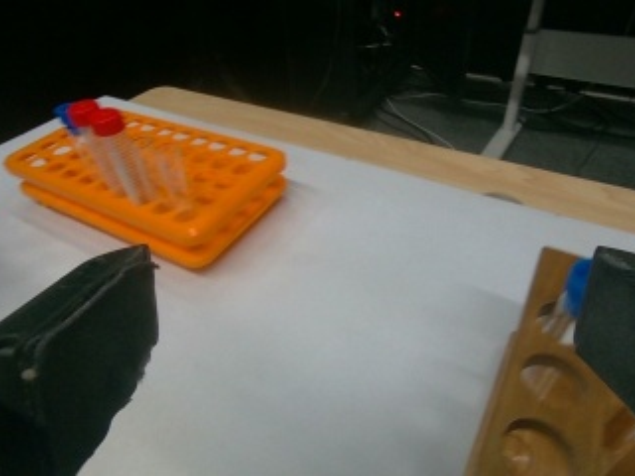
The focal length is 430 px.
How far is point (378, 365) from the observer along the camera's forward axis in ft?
0.864

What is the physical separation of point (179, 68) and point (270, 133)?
45.73 inches

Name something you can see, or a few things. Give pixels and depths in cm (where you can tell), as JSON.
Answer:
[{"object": "small blue cap", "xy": [578, 282]}, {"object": "wooden stand", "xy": [544, 417], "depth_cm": 14.7}]

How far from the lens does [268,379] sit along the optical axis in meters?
0.262

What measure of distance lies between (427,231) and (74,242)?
30.1cm

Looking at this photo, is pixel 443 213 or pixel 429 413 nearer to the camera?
pixel 429 413

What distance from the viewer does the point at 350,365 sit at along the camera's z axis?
10.42 inches

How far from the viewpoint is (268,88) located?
1.653m

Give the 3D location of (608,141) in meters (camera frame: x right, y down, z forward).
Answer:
(1.075, -0.356, 1.575)

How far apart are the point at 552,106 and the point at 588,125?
0.557 ft

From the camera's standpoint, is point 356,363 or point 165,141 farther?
point 165,141

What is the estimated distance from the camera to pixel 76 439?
63 millimetres

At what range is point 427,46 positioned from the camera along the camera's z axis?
1.846 m

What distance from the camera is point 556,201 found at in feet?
1.313

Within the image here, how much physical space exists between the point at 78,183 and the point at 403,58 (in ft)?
6.309

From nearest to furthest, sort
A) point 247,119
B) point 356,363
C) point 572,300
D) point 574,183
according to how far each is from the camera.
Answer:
point 572,300, point 356,363, point 574,183, point 247,119

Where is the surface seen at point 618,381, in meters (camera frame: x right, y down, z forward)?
(0.054, 0.026, 0.077)

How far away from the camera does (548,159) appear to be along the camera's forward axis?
4.973 ft
